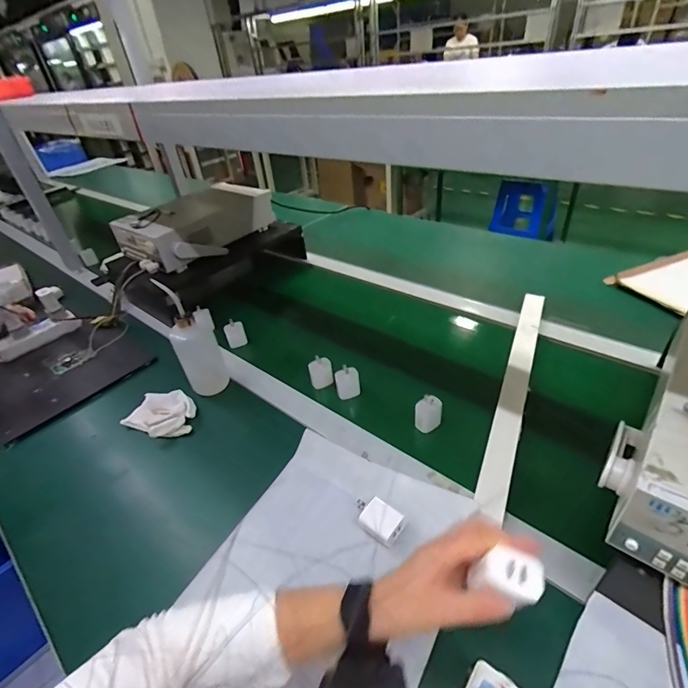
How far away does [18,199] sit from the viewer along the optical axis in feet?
6.05

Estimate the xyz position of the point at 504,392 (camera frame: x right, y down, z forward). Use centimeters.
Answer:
(26.7, 8.1, 65.1)

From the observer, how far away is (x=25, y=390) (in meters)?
0.80

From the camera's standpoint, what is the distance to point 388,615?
0.32 m

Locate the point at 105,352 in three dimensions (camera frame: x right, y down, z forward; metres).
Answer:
(-0.521, 0.020, 0.856)

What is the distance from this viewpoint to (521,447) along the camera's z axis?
0.57m

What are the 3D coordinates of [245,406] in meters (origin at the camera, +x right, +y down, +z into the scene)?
(-0.175, 0.110, 0.696)

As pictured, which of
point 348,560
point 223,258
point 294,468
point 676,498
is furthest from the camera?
point 223,258

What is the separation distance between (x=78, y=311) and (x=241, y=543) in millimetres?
982

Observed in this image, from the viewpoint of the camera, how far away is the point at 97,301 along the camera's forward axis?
46.15 inches

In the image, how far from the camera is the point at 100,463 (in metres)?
0.66

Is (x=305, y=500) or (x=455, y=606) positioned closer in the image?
(x=455, y=606)

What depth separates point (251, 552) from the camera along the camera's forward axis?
50.1cm

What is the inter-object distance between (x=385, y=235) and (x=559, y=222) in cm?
157.6

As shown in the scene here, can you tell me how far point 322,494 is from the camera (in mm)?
540

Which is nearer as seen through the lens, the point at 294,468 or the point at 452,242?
the point at 294,468

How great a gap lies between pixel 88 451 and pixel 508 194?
2.65 meters

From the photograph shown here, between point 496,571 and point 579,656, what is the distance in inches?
7.28

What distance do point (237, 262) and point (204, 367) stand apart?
40.2 centimetres

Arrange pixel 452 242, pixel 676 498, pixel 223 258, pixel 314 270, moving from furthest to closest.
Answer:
pixel 452 242, pixel 314 270, pixel 223 258, pixel 676 498

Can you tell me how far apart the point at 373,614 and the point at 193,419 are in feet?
1.52

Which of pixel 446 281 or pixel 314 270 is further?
pixel 446 281

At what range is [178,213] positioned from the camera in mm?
964
